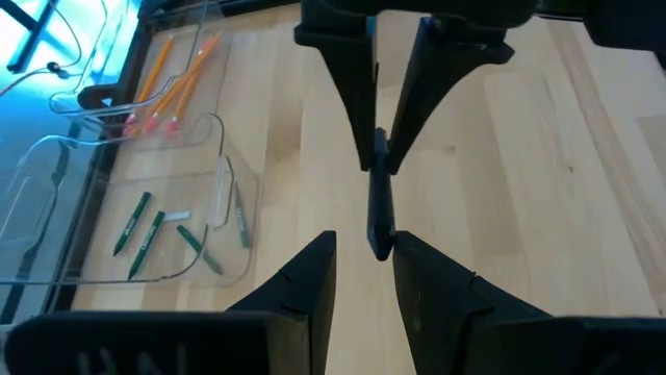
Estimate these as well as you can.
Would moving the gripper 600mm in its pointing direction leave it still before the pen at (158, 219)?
No.
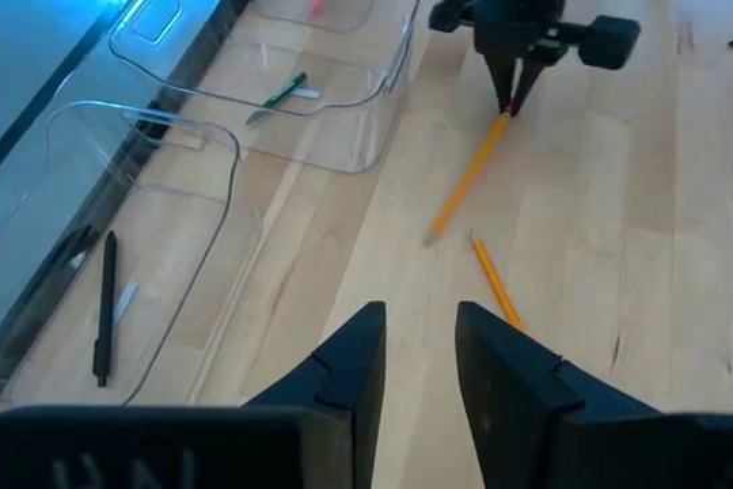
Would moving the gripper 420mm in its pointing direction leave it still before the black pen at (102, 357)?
No.
